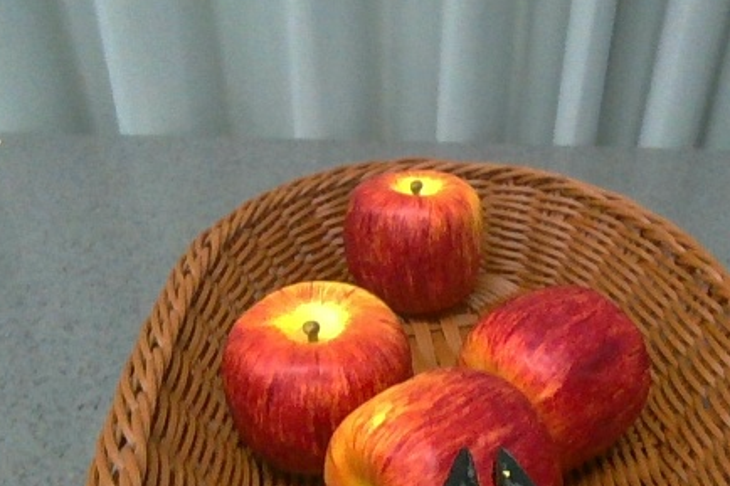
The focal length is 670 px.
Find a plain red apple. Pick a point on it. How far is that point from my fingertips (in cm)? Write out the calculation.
Where the fingertips would meet: at (467, 459), depth ≈ 10.2 cm
Plain red apple: at (317, 348), depth ≈ 22.8 cm
Ahead = object depth - fingertip depth = 22.8 - 10.2 = 12.6 cm
Right of the fingertips ≈ -4.0 cm
Down from the fingertips ≈ -1.1 cm
Straight-line distance = sqrt(ahead^2 + right^2 + down^2) = sqrt(12.6^2 + (-4.0)^2 + (-1.1)^2) = 13.3 cm
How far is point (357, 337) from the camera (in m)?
0.235
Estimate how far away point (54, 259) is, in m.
0.426
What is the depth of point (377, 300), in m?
0.256
